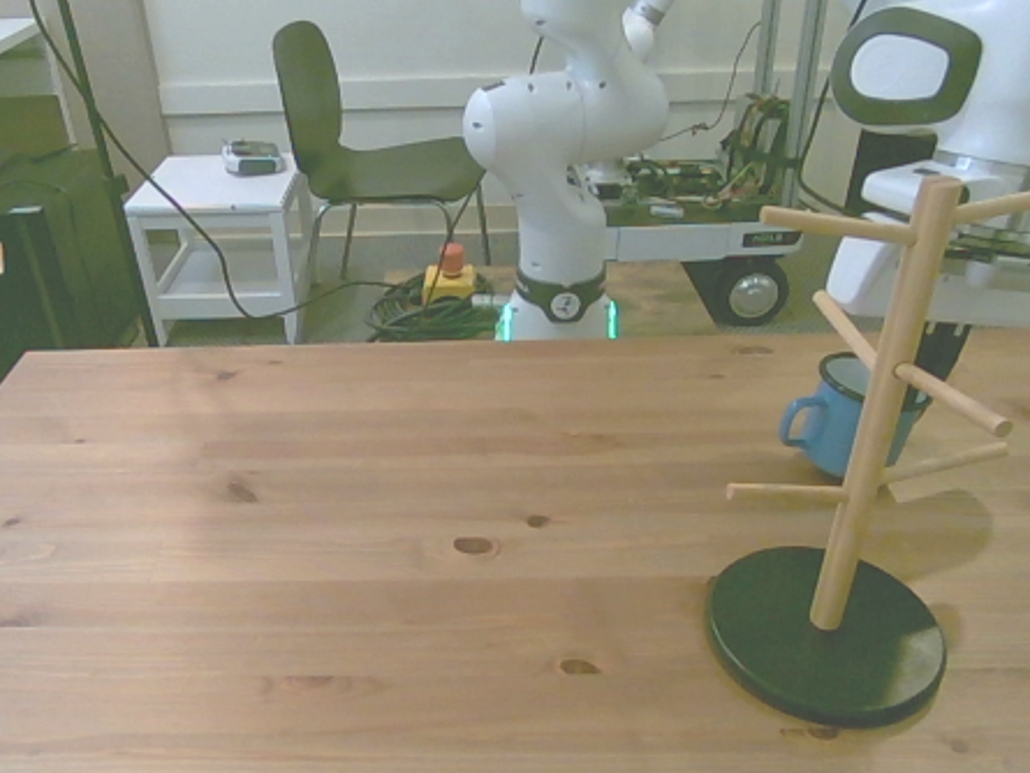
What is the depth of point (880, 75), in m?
0.676
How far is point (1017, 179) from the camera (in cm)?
64.0
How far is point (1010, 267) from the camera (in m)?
0.699
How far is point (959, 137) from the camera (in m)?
0.661
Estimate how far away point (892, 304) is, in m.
0.690
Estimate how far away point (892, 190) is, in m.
0.661
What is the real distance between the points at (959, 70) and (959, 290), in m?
0.161
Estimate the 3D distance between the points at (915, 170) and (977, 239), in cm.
6.8
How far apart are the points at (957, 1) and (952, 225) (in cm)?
16.0
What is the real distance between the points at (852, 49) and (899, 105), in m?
0.058
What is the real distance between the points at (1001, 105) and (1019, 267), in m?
0.134
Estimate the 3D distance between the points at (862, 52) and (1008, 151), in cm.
12.8
